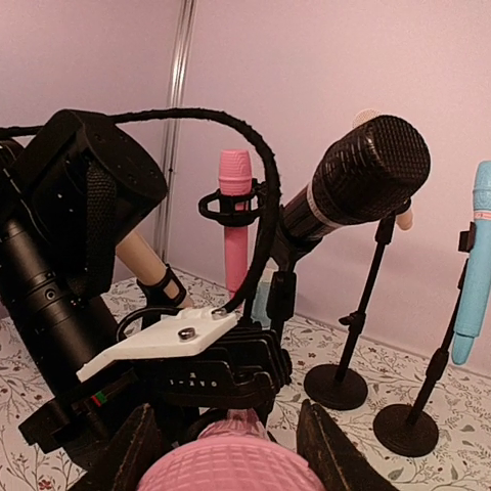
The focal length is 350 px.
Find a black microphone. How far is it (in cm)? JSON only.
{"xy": [371, 171], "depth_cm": 13.6}
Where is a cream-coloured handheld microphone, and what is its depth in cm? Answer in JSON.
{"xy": [405, 219], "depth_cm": 46.9}
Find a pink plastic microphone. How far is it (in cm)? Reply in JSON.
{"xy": [235, 171], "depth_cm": 43.2}
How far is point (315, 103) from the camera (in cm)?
73.0
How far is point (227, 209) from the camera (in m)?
0.450
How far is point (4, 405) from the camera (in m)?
0.386
